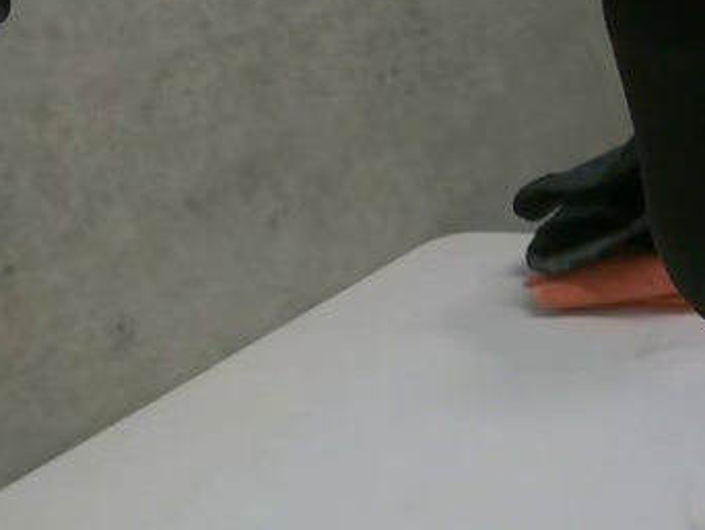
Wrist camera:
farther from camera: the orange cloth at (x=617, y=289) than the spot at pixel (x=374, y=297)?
No.
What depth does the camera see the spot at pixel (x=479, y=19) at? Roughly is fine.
Approx. 107 centimetres.
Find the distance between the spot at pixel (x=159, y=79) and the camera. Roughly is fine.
Approx. 75 centimetres.
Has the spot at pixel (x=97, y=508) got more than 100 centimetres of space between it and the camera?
No.
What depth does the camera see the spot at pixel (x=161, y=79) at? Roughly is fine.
Approx. 76 centimetres.
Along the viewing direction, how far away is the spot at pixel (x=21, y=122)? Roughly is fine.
Approx. 67 centimetres.
